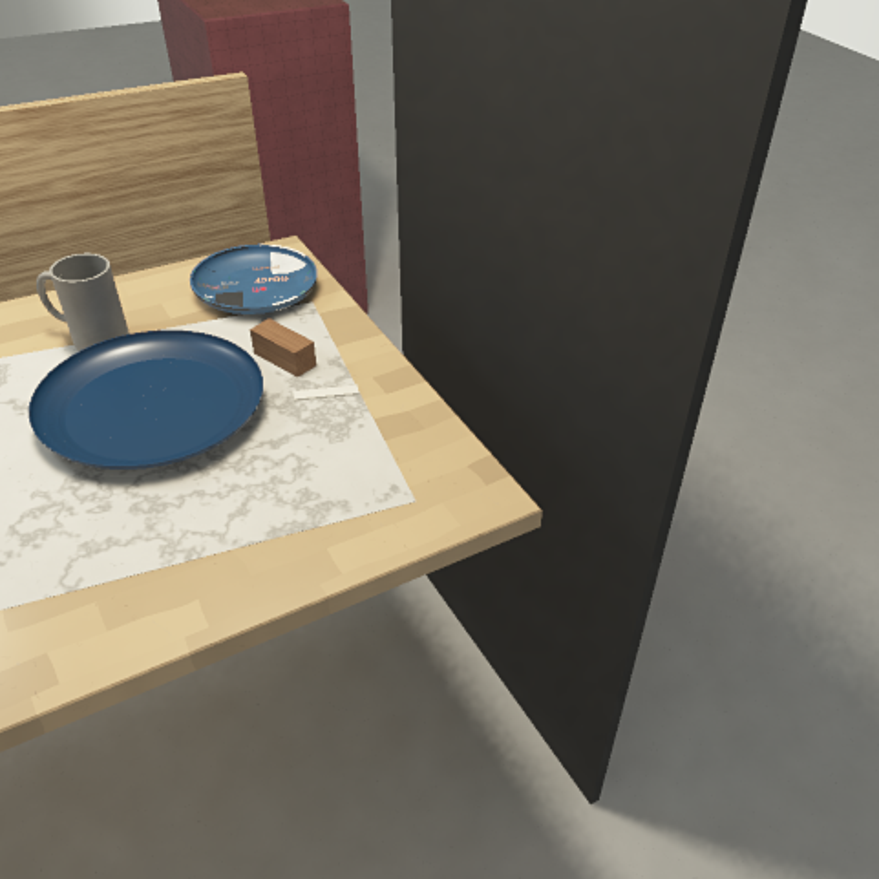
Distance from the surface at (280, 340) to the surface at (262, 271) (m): 0.247 m
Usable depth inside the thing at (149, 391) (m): 0.021 m
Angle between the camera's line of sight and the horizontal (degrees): 40°
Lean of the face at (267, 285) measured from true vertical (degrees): 90°
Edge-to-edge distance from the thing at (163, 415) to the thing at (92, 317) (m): 0.010 m
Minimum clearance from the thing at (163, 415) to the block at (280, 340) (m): 0.024 m
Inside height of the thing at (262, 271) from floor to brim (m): 0.021 m
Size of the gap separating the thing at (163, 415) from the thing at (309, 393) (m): 0.040 m
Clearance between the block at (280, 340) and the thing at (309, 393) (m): 0.032 m
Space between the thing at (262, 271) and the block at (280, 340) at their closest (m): 0.053 m
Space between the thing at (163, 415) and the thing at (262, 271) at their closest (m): 0.071 m
